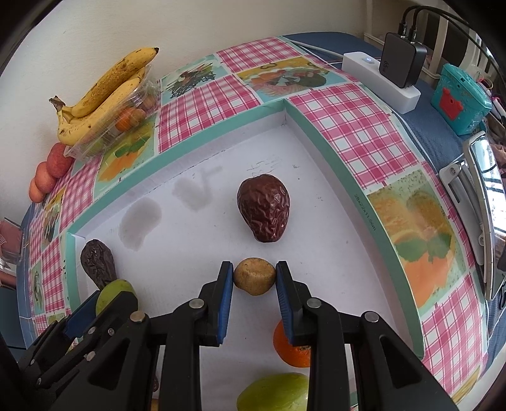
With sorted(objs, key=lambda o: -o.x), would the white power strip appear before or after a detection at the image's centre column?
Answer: Before
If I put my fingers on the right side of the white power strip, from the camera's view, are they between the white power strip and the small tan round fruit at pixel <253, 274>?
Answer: No
